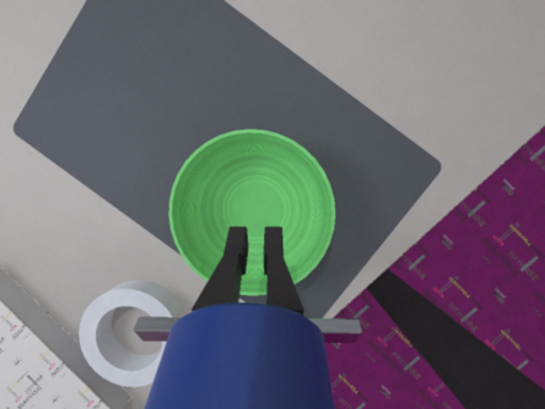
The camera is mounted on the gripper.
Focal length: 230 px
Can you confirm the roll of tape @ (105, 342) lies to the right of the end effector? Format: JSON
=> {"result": false}
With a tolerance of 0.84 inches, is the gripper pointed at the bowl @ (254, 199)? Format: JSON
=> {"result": false}
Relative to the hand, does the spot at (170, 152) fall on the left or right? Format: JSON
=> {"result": "left"}
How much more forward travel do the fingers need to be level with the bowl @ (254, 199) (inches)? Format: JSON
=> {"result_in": 3.9}
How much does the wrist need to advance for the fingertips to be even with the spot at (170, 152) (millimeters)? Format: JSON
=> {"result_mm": 136}
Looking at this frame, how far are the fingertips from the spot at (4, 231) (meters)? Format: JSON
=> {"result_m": 0.338}
